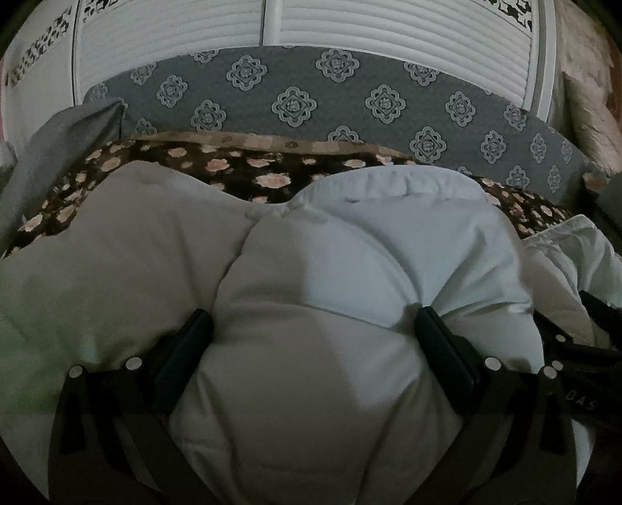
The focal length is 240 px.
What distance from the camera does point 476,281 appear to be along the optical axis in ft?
0.34

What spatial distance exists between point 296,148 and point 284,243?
0.35 metres

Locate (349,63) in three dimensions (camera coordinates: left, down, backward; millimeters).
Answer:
(-77, -380, -378)

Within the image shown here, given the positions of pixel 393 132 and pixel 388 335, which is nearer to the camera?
pixel 388 335

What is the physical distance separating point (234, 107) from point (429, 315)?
0.51 metres

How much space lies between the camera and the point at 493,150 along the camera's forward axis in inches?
16.48

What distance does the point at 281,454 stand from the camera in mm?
58

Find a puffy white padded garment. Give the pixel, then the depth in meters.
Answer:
[351,247], 0.117 meters

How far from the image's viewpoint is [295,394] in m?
0.07

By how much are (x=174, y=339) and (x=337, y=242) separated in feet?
0.28

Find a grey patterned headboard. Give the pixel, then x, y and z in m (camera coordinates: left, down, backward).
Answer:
(295,105), at (0.030, -0.290, -0.418)

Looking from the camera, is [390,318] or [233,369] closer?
[233,369]

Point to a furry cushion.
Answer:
[588,105]

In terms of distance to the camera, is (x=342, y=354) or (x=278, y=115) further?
(x=278, y=115)

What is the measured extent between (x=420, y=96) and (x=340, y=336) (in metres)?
0.52

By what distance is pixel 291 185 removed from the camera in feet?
1.08

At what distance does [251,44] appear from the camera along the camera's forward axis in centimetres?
53.3

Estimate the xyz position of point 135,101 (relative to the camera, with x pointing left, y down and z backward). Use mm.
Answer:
(435, -371, -395)

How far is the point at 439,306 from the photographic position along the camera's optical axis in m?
0.11

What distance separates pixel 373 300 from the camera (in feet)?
0.35

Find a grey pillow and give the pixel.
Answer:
[62,137]
